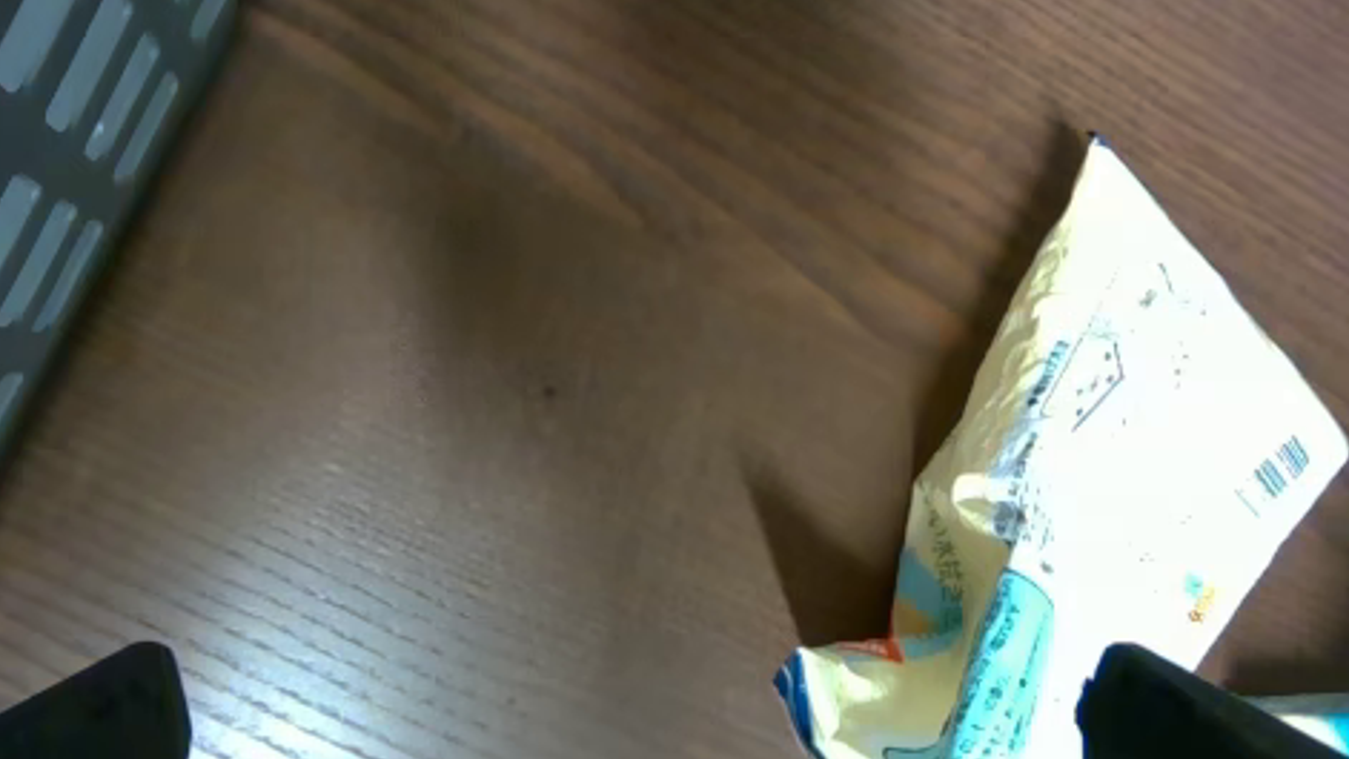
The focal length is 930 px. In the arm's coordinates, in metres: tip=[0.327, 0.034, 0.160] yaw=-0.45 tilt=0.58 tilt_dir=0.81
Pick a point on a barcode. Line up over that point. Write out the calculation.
Barcode: pixel (1284, 468)
Spot straight below the gripper: (502, 543)
Gap right in the image: about 0.221 m
Gap up in the image: about 0.023 m
Image right, in the arm's axes = (cos(yaw), sin(yaw)) = (cos(-0.45), sin(-0.45)) = (0.900, -0.435)
Image up, in the arm's axes = (-sin(yaw), cos(yaw)) = (0.435, 0.900)
Move = gap right * image right + gap up * image up = 0.221 * (0.900, -0.435) + 0.023 * (0.435, 0.900) = (0.209, -0.075) m
Goal = tip + move = (0.327, 0.034) + (0.209, -0.075) = (0.536, -0.041) m
Length of the move = sqrt(0.209^2 + (-0.075)^2) = 0.222 m
Lined up before the move (within 0.02 m)? 0.222 >= 0.02, so no
